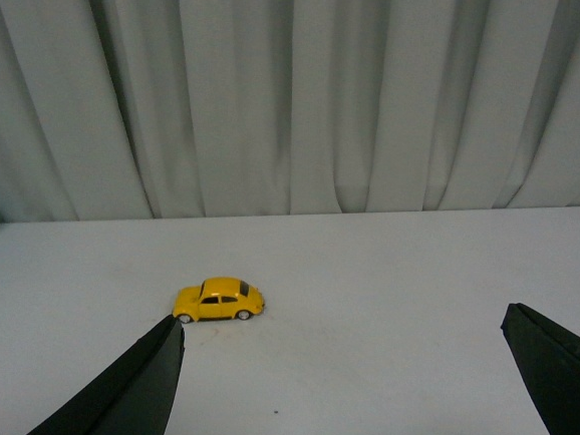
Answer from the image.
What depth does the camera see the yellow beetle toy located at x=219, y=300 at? 44.0 cm.
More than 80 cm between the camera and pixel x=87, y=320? No.
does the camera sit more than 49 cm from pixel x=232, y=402 No.
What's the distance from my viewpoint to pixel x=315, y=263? 57.5 cm.
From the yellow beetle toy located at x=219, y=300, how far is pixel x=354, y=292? 17.5 cm.
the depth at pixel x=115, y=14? 50.5 cm.
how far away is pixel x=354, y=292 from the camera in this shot 50.8 cm.
